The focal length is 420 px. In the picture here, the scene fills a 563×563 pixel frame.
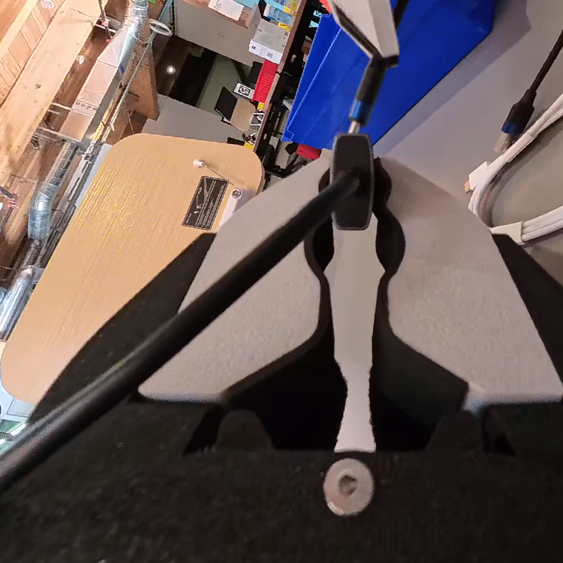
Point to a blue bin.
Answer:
(402, 70)

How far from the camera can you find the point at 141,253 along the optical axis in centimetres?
54.7

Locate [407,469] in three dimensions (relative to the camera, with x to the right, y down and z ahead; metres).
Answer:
(0.016, 0.022, 0.054)

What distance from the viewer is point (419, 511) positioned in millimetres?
51

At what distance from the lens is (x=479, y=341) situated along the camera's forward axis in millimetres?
69

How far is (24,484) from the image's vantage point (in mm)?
66

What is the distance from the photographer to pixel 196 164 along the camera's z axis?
55.3 centimetres

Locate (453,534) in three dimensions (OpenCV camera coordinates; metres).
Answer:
(0.019, 0.026, 0.049)

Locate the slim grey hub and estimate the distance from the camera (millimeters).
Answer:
(350,178), 89 millimeters

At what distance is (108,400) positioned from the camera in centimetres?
7.0

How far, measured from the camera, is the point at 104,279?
0.55 metres

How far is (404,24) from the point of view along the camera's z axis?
268 mm
